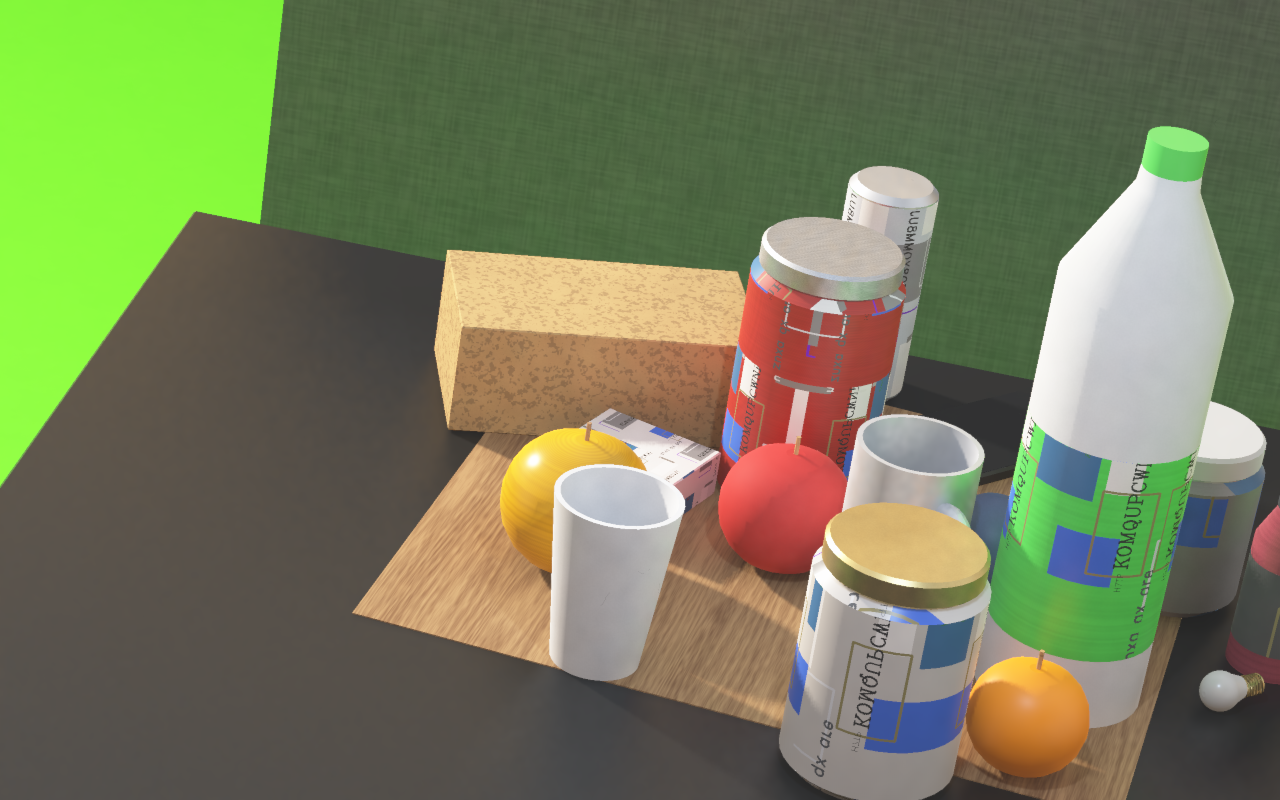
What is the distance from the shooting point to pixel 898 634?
178.6 centimetres

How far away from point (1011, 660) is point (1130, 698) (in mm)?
97

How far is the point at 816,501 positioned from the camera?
199.3 cm

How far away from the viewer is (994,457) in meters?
2.17

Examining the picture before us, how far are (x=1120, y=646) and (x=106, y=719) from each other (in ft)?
1.68

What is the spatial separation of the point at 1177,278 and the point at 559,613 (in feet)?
1.15

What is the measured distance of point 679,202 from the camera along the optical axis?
2549 mm

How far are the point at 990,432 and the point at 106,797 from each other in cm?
66.0

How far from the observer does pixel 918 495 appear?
1922 millimetres

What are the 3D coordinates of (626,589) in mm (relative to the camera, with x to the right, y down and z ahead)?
(-7, 94, 1875)

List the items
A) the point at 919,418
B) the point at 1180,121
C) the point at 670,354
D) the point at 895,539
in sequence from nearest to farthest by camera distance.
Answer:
the point at 895,539, the point at 919,418, the point at 670,354, the point at 1180,121

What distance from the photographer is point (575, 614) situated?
1887 mm

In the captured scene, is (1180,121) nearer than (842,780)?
No

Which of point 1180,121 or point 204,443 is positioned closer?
point 204,443

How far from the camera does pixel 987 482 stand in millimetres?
2156

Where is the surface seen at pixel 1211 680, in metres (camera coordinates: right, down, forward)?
(0.297, 0.146, 1.958)

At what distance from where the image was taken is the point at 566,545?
6.145 ft
